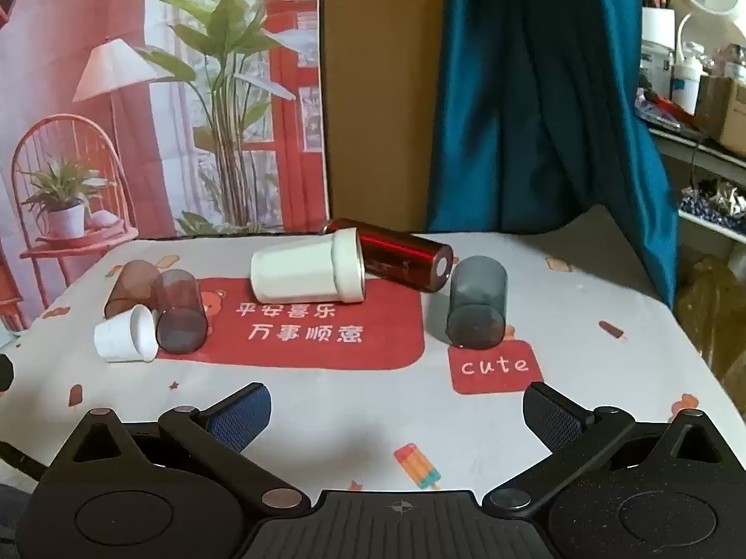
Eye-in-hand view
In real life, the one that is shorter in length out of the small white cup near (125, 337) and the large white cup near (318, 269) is the small white cup.
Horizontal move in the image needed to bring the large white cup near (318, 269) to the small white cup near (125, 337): left.
